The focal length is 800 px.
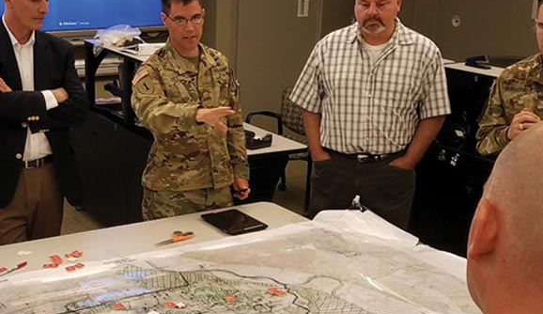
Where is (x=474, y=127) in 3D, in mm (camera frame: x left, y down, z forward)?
(-973, -139, 3930)

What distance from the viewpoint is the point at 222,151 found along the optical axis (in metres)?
3.06

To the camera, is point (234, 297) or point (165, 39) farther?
point (165, 39)

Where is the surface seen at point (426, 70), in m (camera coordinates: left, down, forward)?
(-0.62, -0.34, 3.30)

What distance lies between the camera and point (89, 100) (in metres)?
4.40

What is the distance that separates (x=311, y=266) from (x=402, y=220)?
3.95 feet

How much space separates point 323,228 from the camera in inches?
103

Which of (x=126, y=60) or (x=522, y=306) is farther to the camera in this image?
(x=126, y=60)

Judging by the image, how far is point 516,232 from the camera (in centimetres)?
98

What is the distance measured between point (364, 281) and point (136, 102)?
1.22 meters

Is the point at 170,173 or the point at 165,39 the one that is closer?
the point at 170,173

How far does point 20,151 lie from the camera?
3.01m

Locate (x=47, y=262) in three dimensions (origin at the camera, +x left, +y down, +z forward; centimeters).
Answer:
(64, 30, 225)

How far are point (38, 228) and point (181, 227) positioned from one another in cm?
91

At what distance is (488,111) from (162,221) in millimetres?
1480

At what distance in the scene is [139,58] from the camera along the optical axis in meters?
3.56

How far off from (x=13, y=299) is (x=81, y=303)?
176 millimetres

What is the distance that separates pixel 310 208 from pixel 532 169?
2.57 meters

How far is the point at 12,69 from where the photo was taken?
10.0ft

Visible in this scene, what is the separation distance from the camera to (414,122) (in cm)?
336

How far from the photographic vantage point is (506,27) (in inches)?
213

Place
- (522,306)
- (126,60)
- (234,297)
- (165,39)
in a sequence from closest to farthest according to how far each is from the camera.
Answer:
(522,306) → (234,297) → (126,60) → (165,39)

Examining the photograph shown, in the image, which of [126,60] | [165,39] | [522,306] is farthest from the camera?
[165,39]
